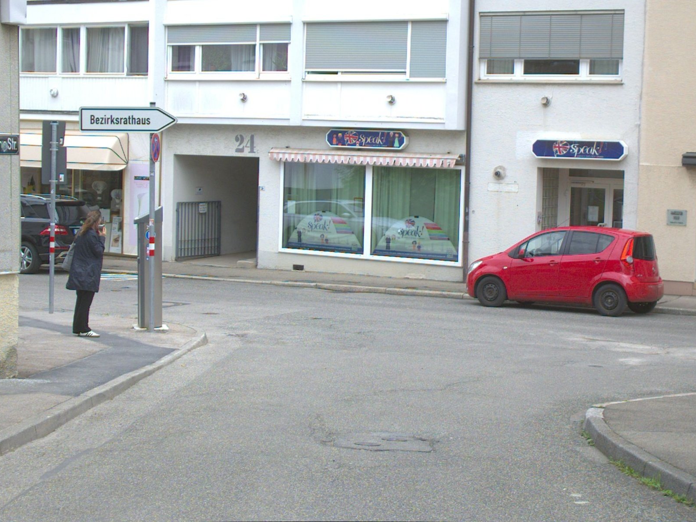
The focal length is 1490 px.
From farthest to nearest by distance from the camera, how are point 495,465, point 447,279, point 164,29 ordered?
point 164,29
point 447,279
point 495,465

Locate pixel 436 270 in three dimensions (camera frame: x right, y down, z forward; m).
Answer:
(1.93, 0.21, 32.68)

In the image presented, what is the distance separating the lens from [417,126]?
1271 inches

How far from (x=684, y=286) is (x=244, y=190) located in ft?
42.1

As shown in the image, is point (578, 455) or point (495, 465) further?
point (578, 455)

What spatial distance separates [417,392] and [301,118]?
61.6 ft

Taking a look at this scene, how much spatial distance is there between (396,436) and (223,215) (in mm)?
25693

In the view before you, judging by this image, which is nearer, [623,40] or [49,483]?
[49,483]

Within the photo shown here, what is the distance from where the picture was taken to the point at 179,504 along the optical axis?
27.8 ft

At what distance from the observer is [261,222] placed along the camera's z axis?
128 ft

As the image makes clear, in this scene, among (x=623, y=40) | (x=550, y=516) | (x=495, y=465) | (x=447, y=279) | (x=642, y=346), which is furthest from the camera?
(x=447, y=279)

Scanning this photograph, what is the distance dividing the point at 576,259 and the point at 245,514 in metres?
19.3

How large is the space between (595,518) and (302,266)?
85.2 ft

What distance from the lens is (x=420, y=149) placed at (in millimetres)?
32660

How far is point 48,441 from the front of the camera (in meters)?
11.1

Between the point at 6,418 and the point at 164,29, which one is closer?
the point at 6,418

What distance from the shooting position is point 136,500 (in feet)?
28.3

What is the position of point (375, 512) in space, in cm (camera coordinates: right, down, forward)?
(16, 143, 858)

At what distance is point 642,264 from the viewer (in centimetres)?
2649

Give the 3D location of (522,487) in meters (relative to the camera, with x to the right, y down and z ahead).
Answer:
(1.14, 1.48, 9.80)

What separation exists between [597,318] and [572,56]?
670 centimetres

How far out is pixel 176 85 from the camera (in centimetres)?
3563

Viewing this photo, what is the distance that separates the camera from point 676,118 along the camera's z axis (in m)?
29.6
